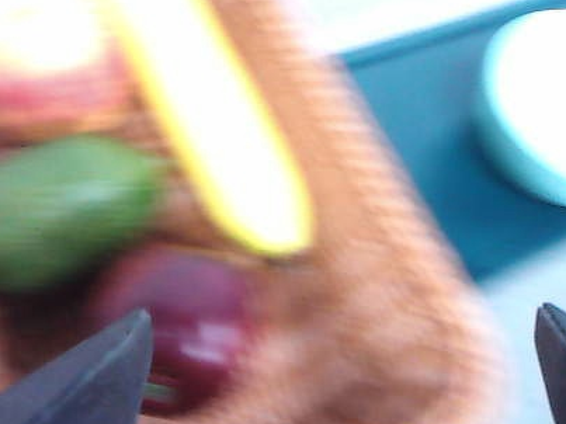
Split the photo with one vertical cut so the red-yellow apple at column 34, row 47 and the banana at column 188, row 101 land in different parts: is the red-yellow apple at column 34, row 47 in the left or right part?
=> Left.
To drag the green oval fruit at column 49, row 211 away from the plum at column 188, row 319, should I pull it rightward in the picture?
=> No.
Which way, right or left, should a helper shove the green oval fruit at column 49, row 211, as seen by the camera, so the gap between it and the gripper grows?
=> Left.
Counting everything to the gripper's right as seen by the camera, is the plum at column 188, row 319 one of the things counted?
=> No.
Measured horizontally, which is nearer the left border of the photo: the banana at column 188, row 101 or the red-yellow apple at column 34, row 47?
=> The red-yellow apple.
